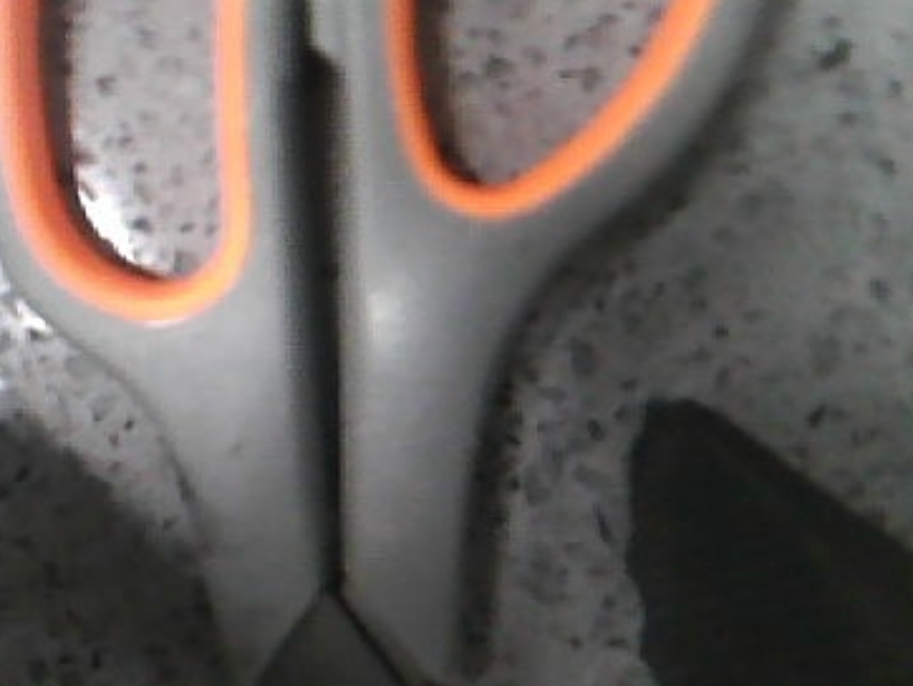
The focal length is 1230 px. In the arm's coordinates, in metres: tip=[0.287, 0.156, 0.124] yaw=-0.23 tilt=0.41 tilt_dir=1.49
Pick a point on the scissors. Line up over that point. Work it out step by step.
Scissors: pixel (316, 402)
Spot straight below the gripper: (302, 505)
Gap right in the image ≈ 0.002 m
Gap up in the image ≈ 0.010 m
Image right, in the arm's axes = (cos(yaw), sin(yaw)) = (cos(-0.23), sin(-0.23)) = (0.974, -0.228)
Image up, in the arm's axes = (-sin(yaw), cos(yaw)) = (0.228, 0.974)
Move = gap right · image right + gap up · image up = 0.002 · (0.974, -0.228) + 0.010 · (0.228, 0.974) = (0.004, 0.009) m
Target = tip + move = (0.287, 0.156) + (0.004, 0.009) = (0.291, 0.165) m
Distance to move = √(0.004² + 0.009²) = 0.010 m
Already lined up (within 0.02 m)? 0.010 < 0.02, so yes
